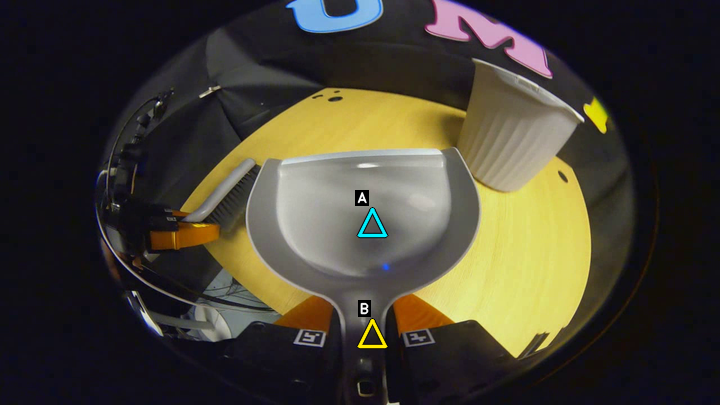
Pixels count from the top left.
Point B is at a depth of 8.2 cm.
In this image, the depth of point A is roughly 15.9 cm.
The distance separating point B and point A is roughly 10.4 cm.
